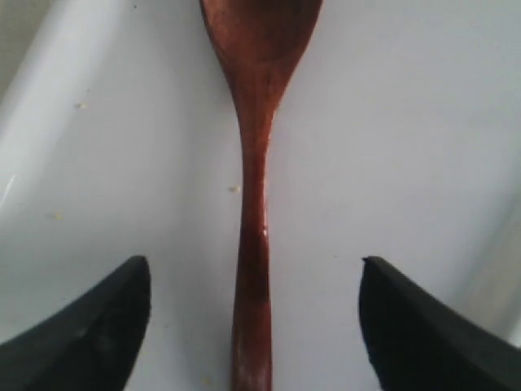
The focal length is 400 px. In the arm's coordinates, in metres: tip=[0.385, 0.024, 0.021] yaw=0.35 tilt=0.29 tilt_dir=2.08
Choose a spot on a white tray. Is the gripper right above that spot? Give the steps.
White tray: pixel (407, 122)
Going straight down, the gripper lands at: (258, 265)
Gap right in the image ≈ 0.052 m
Gap up in the image ≈ 0.051 m
Image right, in the arm's axes = (cos(yaw), sin(yaw)) = (cos(0.35), sin(0.35)) = (0.939, 0.343)
Image up, in the arm's axes = (-sin(yaw), cos(yaw)) = (-0.343, 0.939)
Move = gap right · image right + gap up · image up = 0.052 · (0.939, 0.343) + 0.051 · (-0.343, 0.939) = (0.031, 0.066) m
Goal = tip + move = (0.385, 0.024) + (0.031, 0.066) = (0.416, 0.090) m
Length of the move = √(0.031² + 0.066²) = 0.073 m
Lined up (within 0.02 m)? 0.073 ≥ 0.02, so no
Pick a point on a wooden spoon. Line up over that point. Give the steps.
Wooden spoon: pixel (254, 204)
Going straight down, the gripper lands at: (258, 265)
Gap right in the image ≈ -0.003 m
Gap up in the image ≈ 0.021 m
Image right, in the arm's axes = (cos(yaw), sin(yaw)) = (cos(0.35), sin(0.35)) = (0.939, 0.343)
Image up, in the arm's axes = (-sin(yaw), cos(yaw)) = (-0.343, 0.939)
Move = gap right · image right + gap up · image up = -0.003 · (0.939, 0.343) + 0.021 · (-0.343, 0.939) = (-0.010, 0.019) m
Goal = tip + move = (0.385, 0.024) + (-0.010, 0.019) = (0.375, 0.043) m
Length of the move = √((-0.010)² + 0.019²) = 0.021 m
Lined up already (within 0.02 m)? 0.021 ≥ 0.02, so no
